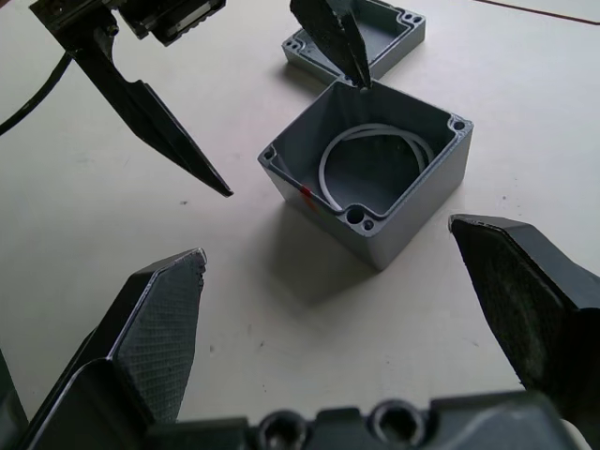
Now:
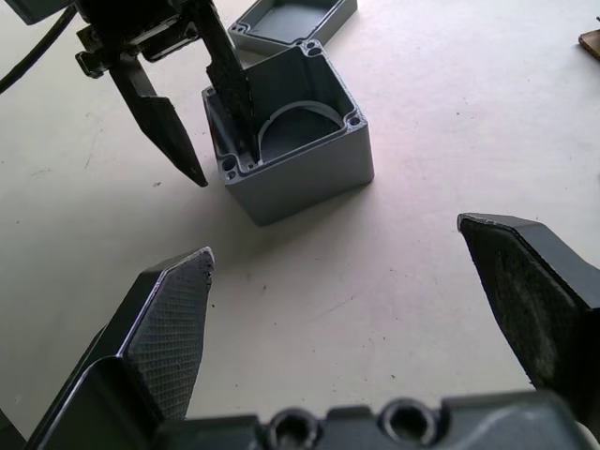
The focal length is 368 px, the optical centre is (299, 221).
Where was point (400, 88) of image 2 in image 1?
hidden
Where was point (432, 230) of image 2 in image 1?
[455, 339]
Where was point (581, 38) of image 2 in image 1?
out of view
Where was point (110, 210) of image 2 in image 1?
[147, 232]
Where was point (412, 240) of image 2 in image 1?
[429, 345]
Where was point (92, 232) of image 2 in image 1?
[127, 251]
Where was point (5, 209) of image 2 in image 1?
[61, 207]
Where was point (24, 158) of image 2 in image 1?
[86, 158]
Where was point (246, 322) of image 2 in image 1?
[244, 388]
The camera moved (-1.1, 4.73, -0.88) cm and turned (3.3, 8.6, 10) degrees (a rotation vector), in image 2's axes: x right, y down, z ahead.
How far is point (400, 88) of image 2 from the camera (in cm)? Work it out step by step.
Same point in image 1: hidden, so can't triangulate
Estimated depth ≈ 22.7 cm
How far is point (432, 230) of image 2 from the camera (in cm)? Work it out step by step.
Same point in image 1: (455, 339)
Lens distortion: small
Corrected for the turn = (455, 339) rotated by (-3.3, -8.6, -10) degrees = (415, 332)
Shift in y = 332 - 230 = 102 px
Pixels from centre = 332 - 221 = 111 px
Depth = (focal length · move down - pixels from centre · move ahead) / shift = (368 · 4.73 - 111 · (-0.88)) / 102 = (1740.64 - (-97.68)) / 102 = 1838.32 / 102 = 18.0 cm
